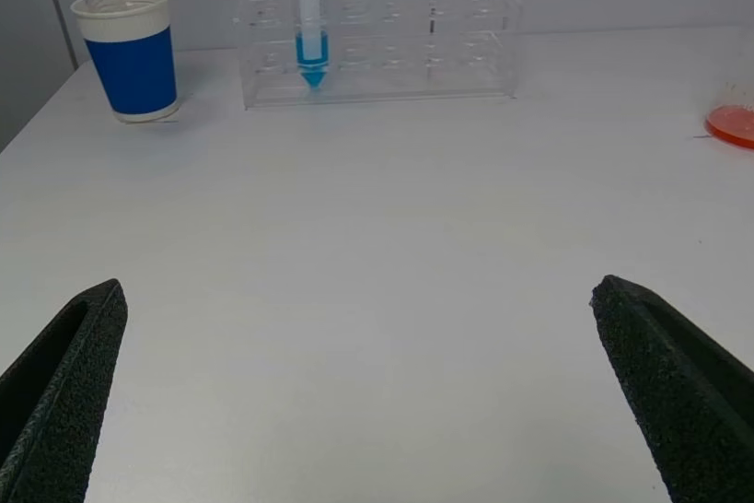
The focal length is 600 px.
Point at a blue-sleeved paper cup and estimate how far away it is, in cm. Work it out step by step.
Position in the image: (127, 35)
Edge pixels: (95, 64), (171, 46)
Span in pixels = √((171 - 95)² + (64 - 46)²) = 78 px
True span ≈ 6.4 cm
Distance = focal length × true span / span in pixels = 600 × 6.4 / 78 = 49.2 cm
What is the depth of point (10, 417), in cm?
8.6
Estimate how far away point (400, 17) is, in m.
0.648
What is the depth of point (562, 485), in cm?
23.5
